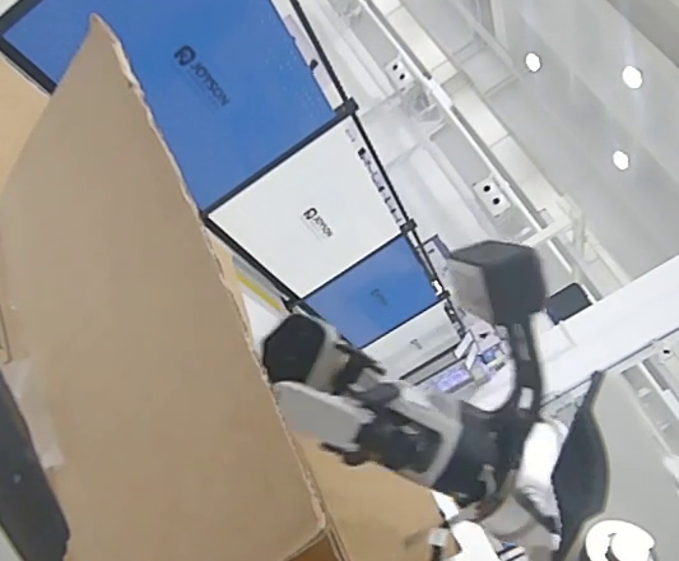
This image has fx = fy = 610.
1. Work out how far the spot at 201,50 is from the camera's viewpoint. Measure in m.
It's roughly 2.658 m from the lens.
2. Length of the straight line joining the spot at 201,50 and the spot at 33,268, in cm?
Straight line: 263.4 cm.
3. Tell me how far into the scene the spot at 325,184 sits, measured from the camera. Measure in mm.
Somewhere near 3602 mm.
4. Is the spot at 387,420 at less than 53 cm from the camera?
Yes
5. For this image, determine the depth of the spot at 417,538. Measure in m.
Close to 0.546 m.
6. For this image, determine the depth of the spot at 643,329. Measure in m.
The camera is 5.339 m from the spot at 643,329.
